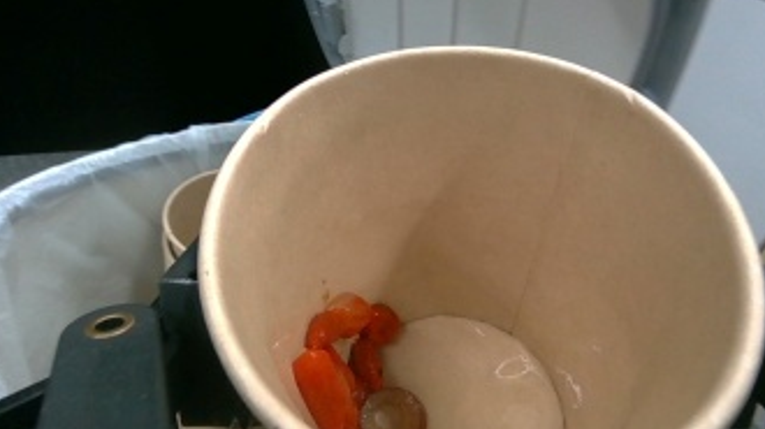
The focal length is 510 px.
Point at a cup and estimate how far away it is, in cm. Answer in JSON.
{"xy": [478, 258], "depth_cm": 14.4}
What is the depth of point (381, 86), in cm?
9.6
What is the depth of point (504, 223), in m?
0.130
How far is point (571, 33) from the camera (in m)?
0.175
